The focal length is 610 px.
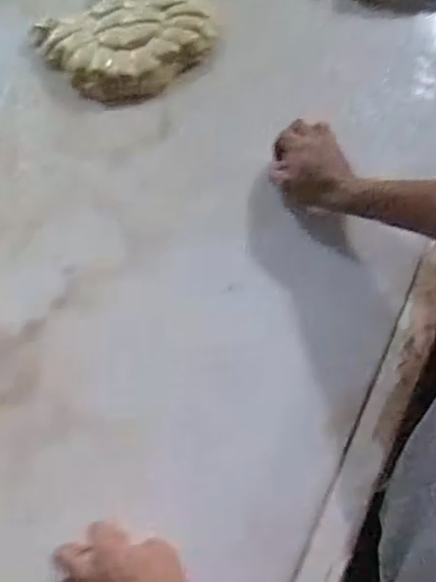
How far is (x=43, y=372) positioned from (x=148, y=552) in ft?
0.700

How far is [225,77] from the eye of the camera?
2.731 feet

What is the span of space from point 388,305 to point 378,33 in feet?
1.443

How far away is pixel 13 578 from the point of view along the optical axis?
0.535m

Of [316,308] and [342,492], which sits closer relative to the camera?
[342,492]

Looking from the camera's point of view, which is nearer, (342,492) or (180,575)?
(180,575)

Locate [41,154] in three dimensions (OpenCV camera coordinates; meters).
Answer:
(-0.224, -0.173, 0.761)

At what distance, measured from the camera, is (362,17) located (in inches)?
34.29

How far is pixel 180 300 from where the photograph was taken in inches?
25.86

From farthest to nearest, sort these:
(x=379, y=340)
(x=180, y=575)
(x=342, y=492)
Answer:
(x=379, y=340) > (x=342, y=492) > (x=180, y=575)

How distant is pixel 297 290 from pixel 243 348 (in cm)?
8.5

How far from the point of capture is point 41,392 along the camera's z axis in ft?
1.969

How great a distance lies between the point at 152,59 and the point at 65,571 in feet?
2.021

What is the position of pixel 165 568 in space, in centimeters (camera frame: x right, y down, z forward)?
(-4.1, 21.5, 47.4)

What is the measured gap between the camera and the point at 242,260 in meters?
0.678

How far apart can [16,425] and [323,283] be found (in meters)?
0.346

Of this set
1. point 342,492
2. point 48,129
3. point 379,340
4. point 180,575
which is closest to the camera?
point 180,575

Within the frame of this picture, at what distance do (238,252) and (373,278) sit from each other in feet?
0.477

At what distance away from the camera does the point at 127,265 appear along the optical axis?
2.241 ft

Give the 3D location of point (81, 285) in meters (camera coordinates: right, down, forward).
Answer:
(-0.148, -0.006, 0.653)

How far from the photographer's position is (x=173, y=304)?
65.5cm

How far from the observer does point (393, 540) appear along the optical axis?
479 millimetres
